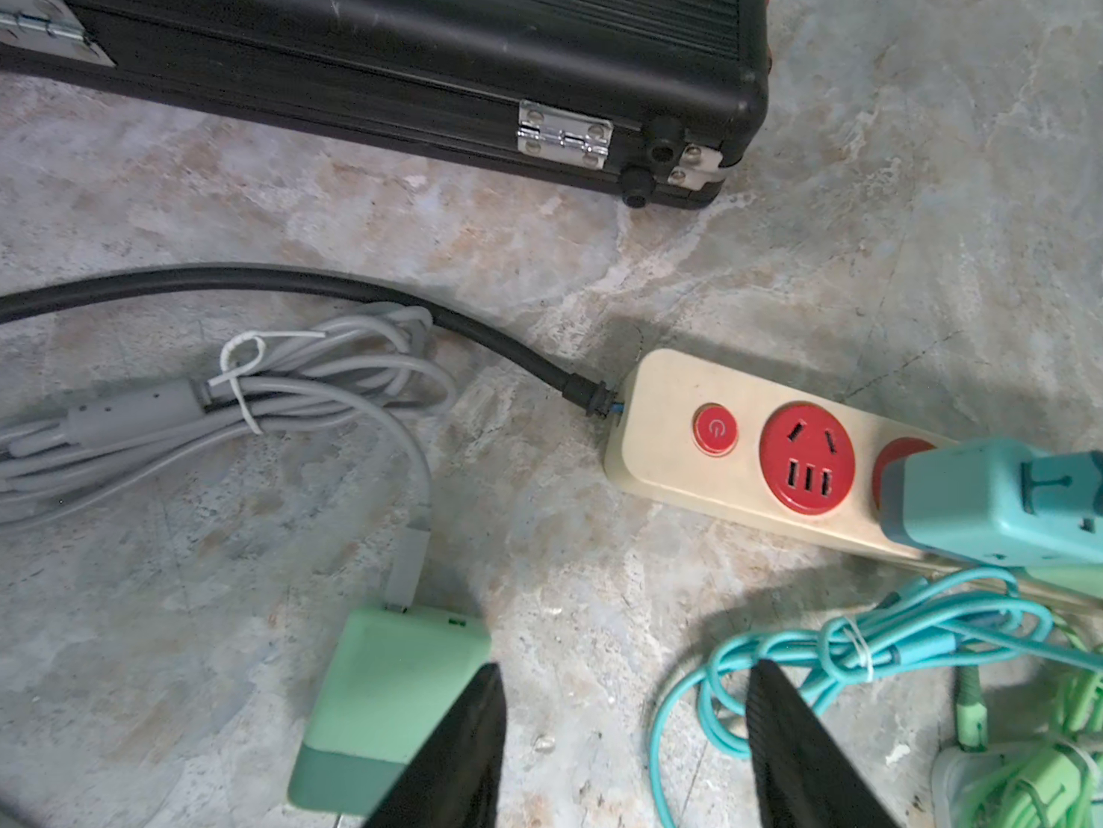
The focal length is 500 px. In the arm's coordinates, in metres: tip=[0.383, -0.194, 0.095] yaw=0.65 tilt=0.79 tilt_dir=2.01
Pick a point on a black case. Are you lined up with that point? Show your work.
Black case: at (395, 40)
Spot straight below the gripper: (575, 620)
Offset right in the picture ~ -0.067 m
Offset up in the picture ~ 0.161 m
Picture right, in the arm's axes = (cos(yaw), sin(yaw)) = (cos(0.65), sin(0.65)) = (0.796, 0.605)
Picture up, in the arm's axes = (-sin(yaw), cos(yaw)) = (-0.605, 0.796)
Move = offset right * picture right + offset up * picture up = -0.067 * (0.796, 0.605) + 0.161 * (-0.605, 0.796) = (-0.151, 0.088) m
Target = tip + move = (0.383, -0.194) + (-0.151, 0.088) = (0.232, -0.106) m
Length of the move = sqrt((-0.151)**2 + 0.088**2) = 0.175 m
Lined up (within 0.02 m)? 0.175 >= 0.02, so no
